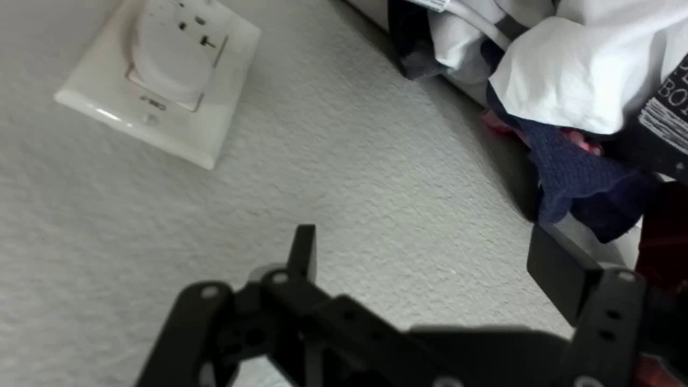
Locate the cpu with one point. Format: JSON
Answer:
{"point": null}
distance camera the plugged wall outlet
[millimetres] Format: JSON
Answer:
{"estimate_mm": 181}
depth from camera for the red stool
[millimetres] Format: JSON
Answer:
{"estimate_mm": null}
